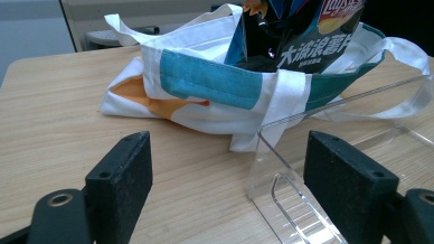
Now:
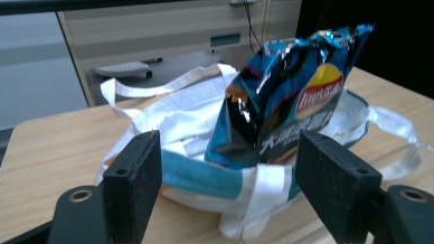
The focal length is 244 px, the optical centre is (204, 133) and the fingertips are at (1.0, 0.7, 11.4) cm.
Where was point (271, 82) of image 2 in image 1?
out of view
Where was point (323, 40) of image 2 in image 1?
out of view
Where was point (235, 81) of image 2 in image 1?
out of view
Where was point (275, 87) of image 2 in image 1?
out of view
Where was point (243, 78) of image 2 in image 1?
out of view
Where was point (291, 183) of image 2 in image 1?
[309, 95]
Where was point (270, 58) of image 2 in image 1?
out of view
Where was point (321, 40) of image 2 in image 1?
out of view
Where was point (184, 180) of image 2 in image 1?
[199, 86]
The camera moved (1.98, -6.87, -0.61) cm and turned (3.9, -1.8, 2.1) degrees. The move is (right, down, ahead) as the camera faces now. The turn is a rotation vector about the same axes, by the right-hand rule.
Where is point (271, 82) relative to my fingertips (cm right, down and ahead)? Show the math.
Same point in image 1: out of view, so can't triangulate
Depth ≈ 20.3 cm
Right of the camera = (x - centre x) · depth / focal length = (271 - 204) · 20.3 / 244 = 5.6 cm
Down from the camera = (y - centre y) · depth / focal length = (82 - 133) · 20.3 / 244 = -4.2 cm
Offset = (right, down, depth) - fingertips = (5.6, -4.2, 20.3) - (1.0, 0.7, 11.4) = (4.6, -4.9, 8.9) cm
Would closing now pinch that exact spot? no
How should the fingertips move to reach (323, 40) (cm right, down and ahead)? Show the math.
Same point in image 1: out of view, so can't triangulate
Depth ≈ 21.6 cm
Right of the camera ≈ 10.7 cm
Down from the camera ≈ -8.3 cm
Offset = (right, down, depth) - fingertips = (10.7, -8.3, 21.6) - (1.0, 0.7, 11.4) = (9.7, -9.0, 10.2) cm
Would closing now pinch that exact spot? no
